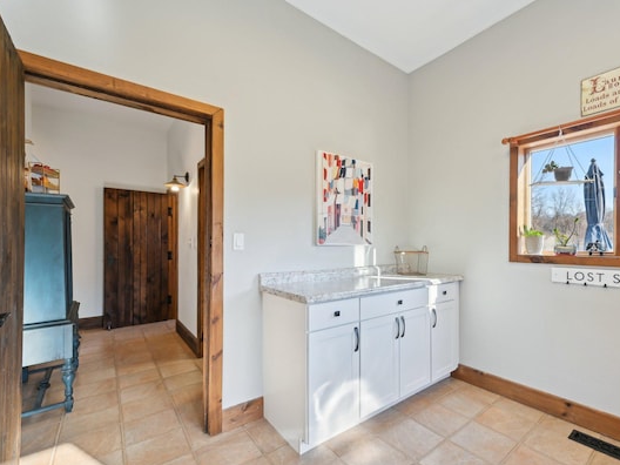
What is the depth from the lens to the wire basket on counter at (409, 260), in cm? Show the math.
Edge pixels: (394, 257), (429, 257)
True span across the line of sight ≈ 32.8 cm
Span in the image = 429 - 394 = 35 px
Focal length ≈ 310 px
Depth = focal length · true span / span in the image = 310 · 32.8 / 35 = 290.5 cm
